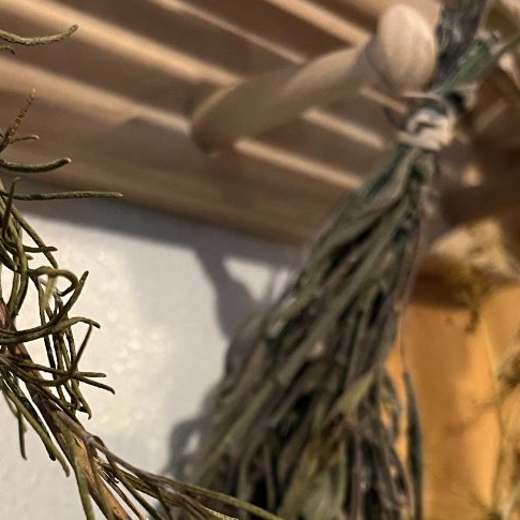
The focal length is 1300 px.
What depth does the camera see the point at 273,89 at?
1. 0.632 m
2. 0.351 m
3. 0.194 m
2
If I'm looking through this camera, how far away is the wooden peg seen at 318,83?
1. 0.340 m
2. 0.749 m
1
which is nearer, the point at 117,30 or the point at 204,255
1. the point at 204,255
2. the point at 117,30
2
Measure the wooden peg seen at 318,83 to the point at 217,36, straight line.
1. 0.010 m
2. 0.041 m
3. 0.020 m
2
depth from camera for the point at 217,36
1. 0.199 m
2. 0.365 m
2
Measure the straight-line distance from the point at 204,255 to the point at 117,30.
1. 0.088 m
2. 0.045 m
1
